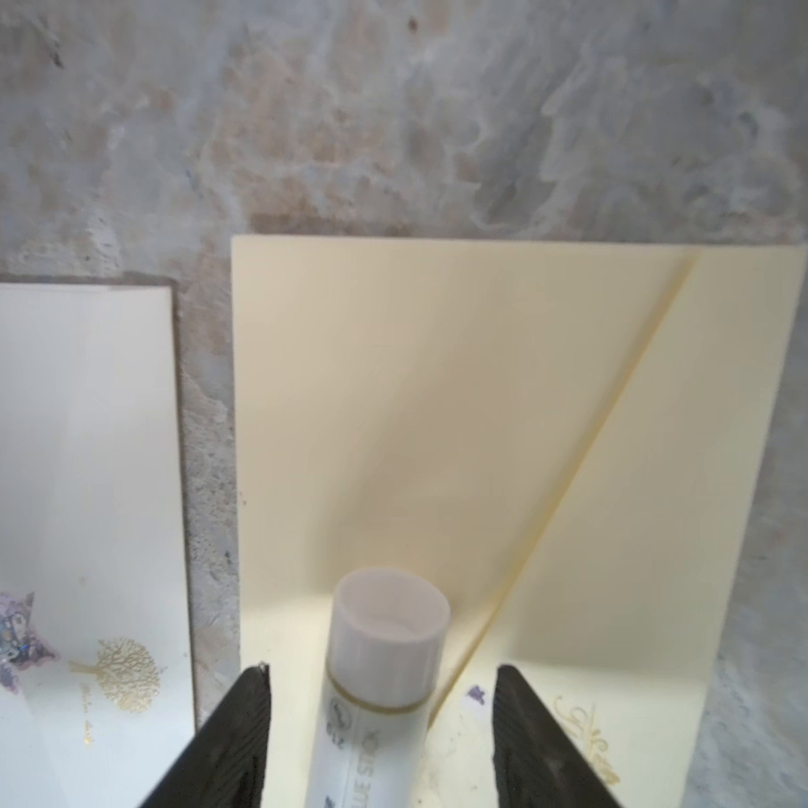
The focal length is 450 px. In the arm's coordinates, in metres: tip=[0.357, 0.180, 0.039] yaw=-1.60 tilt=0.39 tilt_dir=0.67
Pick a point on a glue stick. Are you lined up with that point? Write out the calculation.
Glue stick: pixel (391, 613)
Going straight down, the gripper lands at: (365, 695)
Gap right in the image ≈ 0.005 m
Gap up in the image ≈ 0.015 m
Image right, in the arm's axes = (cos(yaw), sin(yaw)) = (cos(-1.60), sin(-1.60)) = (-0.029, -1.000)
Image up, in the arm's axes = (-sin(yaw), cos(yaw)) = (1.000, -0.029)
Move = gap right * image right + gap up * image up = 0.005 * (-0.029, -1.000) + 0.015 * (1.000, -0.029) = (0.015, -0.005) m
New position = tip + move = (0.357, 0.180) + (0.015, -0.005) = (0.372, 0.175) m
Length of the move = sqrt(0.015^2 + (-0.005)^2) = 0.016 m
Lined up (within 0.02 m)? 0.016 < 0.02, so yes
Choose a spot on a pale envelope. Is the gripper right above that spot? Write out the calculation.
Pale envelope: pixel (503, 408)
Going straight down, the gripper lands at: (365, 695)
Gap right in the image ≈ 0.025 m
Gap up in the image ≈ 0.055 m
Image right, in the arm's axes = (cos(yaw), sin(yaw)) = (cos(-1.60), sin(-1.60)) = (-0.029, -1.000)
Image up, in the arm's axes = (-sin(yaw), cos(yaw)) = (1.000, -0.029)
Move = gap right * image right + gap up * image up = 0.025 * (-0.029, -1.000) + 0.055 * (1.000, -0.029) = (0.054, -0.027) m
New position = tip + move = (0.357, 0.180) + (0.054, -0.027) = (0.411, 0.153) m
Length of the move = sqrt(0.054^2 + (-0.027)^2) = 0.060 m
Lined up (within 0.02 m)? 0.060 >= 0.02, so no
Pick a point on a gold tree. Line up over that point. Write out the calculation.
Gold tree: pixel (126, 675)
Going straight down, the gripper lands at: (365, 695)
Gap right in the image ≈ -0.082 m
Gap up in the image ≈ -0.024 m, after correcting for the viewing angle (in raw pixels, the point is above the landing spot)
Image right, in the arm's axes = (cos(yaw), sin(yaw)) = (cos(-1.60), sin(-1.60)) = (-0.029, -1.000)
Image up, in the arm's axes = (-sin(yaw), cos(yaw)) = (1.000, -0.029)
Move = gap right * image right + gap up * image up = -0.082 * (-0.029, -1.000) + (-0.024) * (1.000, -0.029) = (-0.022, 0.083) m
New position = tip + move = (0.357, 0.180) + (-0.022, 0.083) = (0.335, 0.263) m
Length of the move = sqrt((-0.022)^2 + 0.083^2) = 0.086 m
Lined up before moving (within 0.02 m)? 0.086 >= 0.02, so no
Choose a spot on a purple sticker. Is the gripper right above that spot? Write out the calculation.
Purple sticker: pixel (5, 629)
Going straight down, the gripper lands at: (365, 695)
Gap right in the image ≈ -0.128 m
Gap up in the image ≈ -0.017 m, after correcting for the viewing angle (in raw pixels, the point is above the landing spot)
Image right, in the arm's axes = (cos(yaw), sin(yaw)) = (cos(-1.60), sin(-1.60)) = (-0.029, -1.000)
Image up, in the arm's axes = (-sin(yaw), cos(yaw)) = (1.000, -0.029)
Move = gap right * image right + gap up * image up = -0.128 * (-0.029, -1.000) + (-0.017) * (1.000, -0.029) = (-0.013, 0.128) m
New position = tip + move = (0.357, 0.180) + (-0.013, 0.128) = (0.344, 0.308) m
Length of the move = sqrt((-0.013)^2 + 0.128^2) = 0.129 m
Lined up (within 0.02 m)? 0.129 >= 0.02, so no
